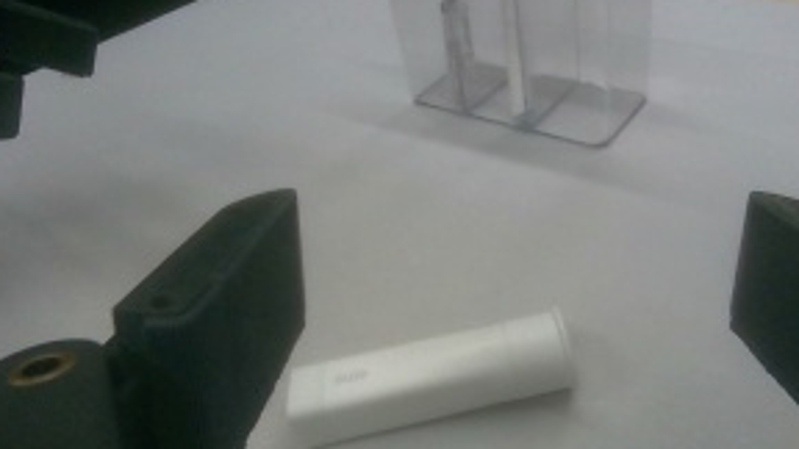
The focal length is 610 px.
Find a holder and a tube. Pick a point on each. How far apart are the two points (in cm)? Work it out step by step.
Holder: at (528, 18), depth ≈ 27.7 cm
Tube: at (431, 378), depth ≈ 18.2 cm
Difference across the image ≈ 14.0 cm
Depth difference = 27.7 - 18.2 = 9.5 cm
Distance = √(difference across the image² + depth difference²) = √(14.0² + 9.5²) = 16.9 cm
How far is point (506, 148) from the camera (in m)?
0.314
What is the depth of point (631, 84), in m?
0.302
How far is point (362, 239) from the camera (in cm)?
27.2
